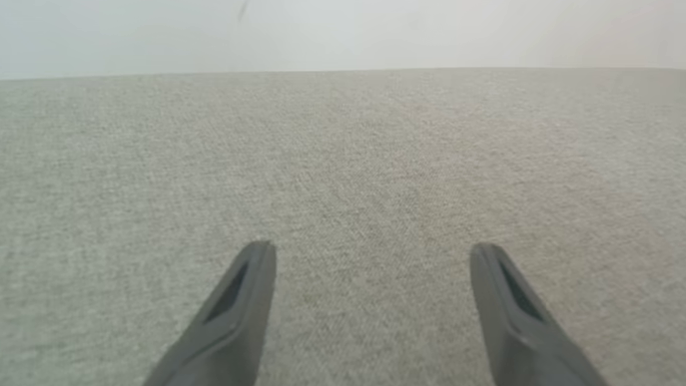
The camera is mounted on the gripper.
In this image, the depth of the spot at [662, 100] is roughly 12.5 in.
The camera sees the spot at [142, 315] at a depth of 3.9 in.
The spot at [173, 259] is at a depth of 4.4 in.
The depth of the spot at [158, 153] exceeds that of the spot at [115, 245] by 1.7 in.
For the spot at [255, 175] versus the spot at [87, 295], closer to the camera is the spot at [87, 295].
